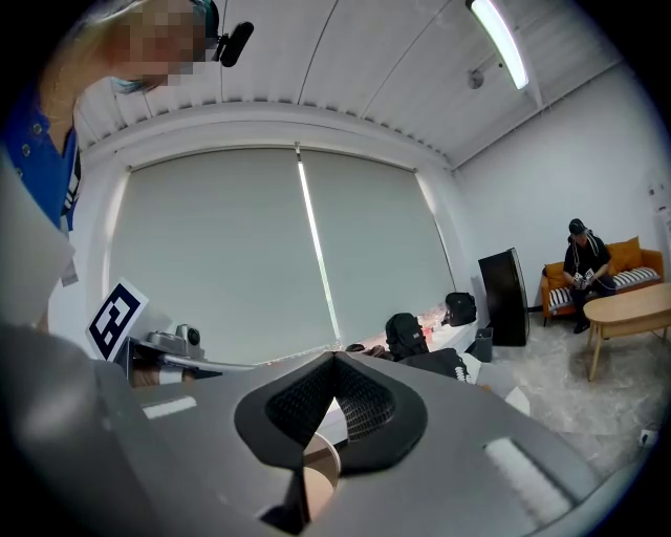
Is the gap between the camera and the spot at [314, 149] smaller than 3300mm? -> yes
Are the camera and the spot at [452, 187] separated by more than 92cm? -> yes
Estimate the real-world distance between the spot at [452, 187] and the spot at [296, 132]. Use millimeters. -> 2447mm
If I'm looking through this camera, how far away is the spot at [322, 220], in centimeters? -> 127cm
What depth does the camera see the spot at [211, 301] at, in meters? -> 0.85m
